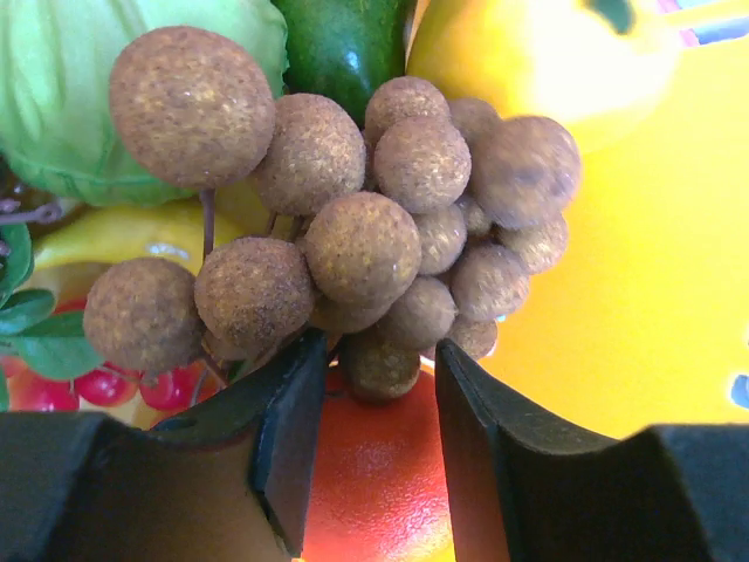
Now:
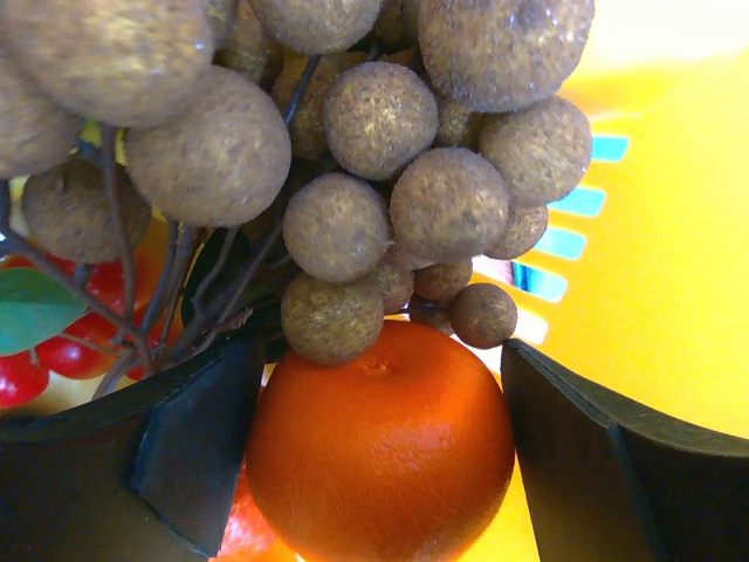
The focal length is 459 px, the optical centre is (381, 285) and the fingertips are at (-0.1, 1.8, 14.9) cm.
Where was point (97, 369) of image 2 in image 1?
[124, 397]
